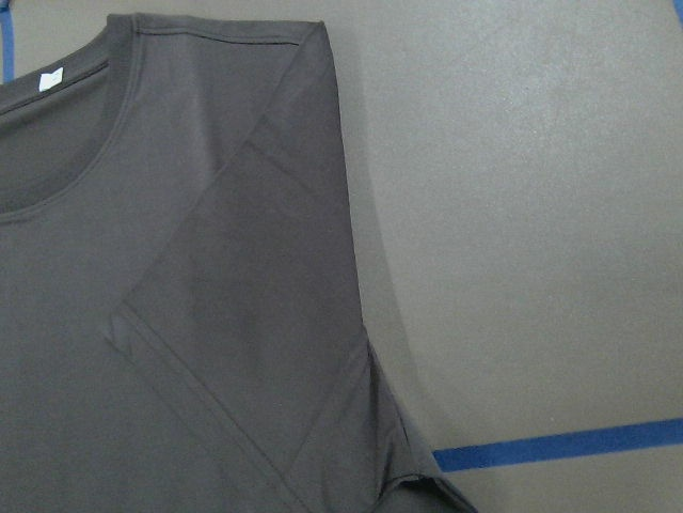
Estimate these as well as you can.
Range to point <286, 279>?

25.7 centimetres, roughly.

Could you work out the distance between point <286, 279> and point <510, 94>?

Close to 14.5 centimetres.

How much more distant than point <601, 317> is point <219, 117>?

7.3 centimetres, approximately.

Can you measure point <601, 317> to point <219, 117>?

roughly 22.6 centimetres

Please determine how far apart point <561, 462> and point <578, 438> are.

Roughly 1.2 centimetres.

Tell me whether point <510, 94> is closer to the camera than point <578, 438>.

No.

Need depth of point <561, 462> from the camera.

Its depth is about 21.0 centimetres.

